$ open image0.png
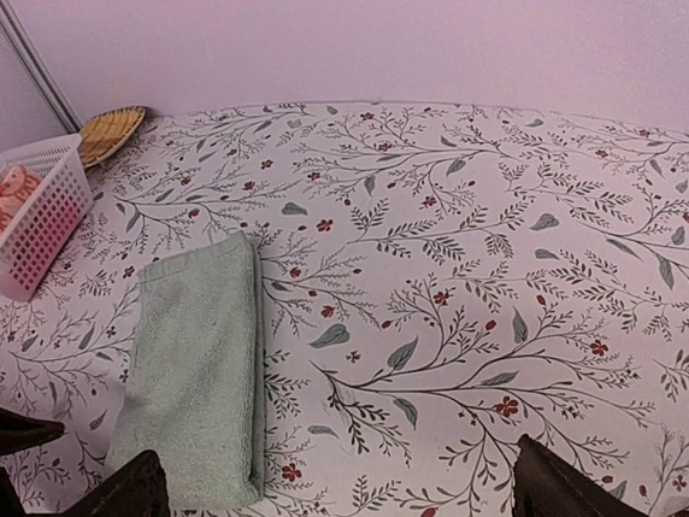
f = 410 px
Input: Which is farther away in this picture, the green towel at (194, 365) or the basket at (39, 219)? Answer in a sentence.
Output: It would be the basket.
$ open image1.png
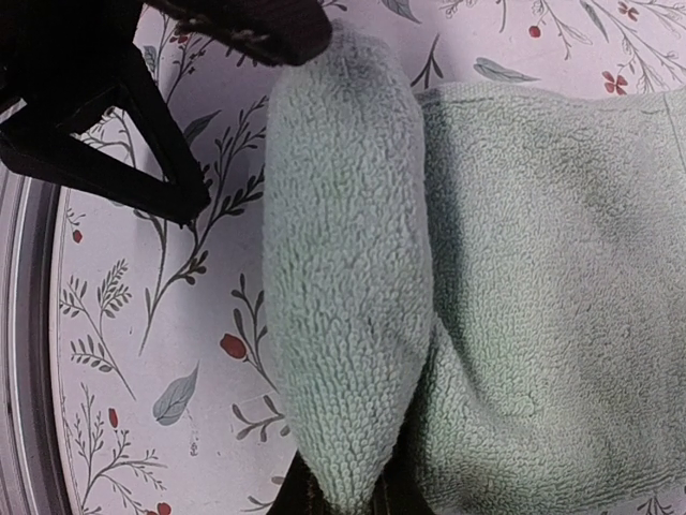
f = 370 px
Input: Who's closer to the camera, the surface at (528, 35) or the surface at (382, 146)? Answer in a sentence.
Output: The surface at (382, 146) sits closer.
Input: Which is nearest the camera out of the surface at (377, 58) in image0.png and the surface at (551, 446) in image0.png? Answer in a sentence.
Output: That would be the surface at (551, 446) in image0.png.
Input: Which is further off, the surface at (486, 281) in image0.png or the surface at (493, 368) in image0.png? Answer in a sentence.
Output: That's the surface at (486, 281) in image0.png.
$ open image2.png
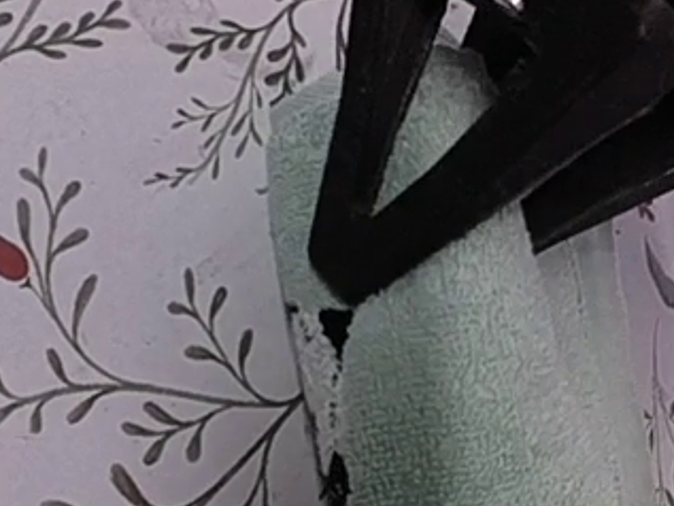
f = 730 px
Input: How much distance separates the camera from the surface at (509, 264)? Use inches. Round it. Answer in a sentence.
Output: Its depth is about 5 inches.
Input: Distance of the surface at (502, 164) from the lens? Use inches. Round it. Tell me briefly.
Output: Roughly 4 inches from the viewpoint.
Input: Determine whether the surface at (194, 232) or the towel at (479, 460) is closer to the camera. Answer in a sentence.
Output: I'd say the towel at (479, 460).
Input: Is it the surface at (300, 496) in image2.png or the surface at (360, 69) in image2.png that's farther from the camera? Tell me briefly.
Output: The surface at (300, 496) in image2.png, I'd say.
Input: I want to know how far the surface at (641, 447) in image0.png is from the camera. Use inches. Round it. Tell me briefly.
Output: 9 inches, roughly.
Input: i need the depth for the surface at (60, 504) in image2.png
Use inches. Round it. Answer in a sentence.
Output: It's 5 inches away.
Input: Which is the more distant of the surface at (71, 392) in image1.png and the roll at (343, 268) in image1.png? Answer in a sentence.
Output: The surface at (71, 392) in image1.png is more distant.
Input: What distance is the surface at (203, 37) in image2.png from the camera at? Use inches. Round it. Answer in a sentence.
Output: The surface at (203, 37) in image2.png sits about 7 inches away.
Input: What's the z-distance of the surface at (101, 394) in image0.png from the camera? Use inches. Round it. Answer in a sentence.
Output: It's about 13 inches away.
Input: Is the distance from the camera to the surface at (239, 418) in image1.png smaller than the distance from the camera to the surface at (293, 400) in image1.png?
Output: No.
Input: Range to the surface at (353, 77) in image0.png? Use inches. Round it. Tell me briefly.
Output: Estimated at 20 inches.
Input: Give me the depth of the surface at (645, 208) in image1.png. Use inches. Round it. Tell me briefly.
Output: Somewhere near 4 inches.
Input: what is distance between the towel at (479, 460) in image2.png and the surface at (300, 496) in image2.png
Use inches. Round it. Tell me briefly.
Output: Roughly 2 inches.
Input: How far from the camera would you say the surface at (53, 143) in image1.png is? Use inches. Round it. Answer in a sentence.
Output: It's 3 inches away.
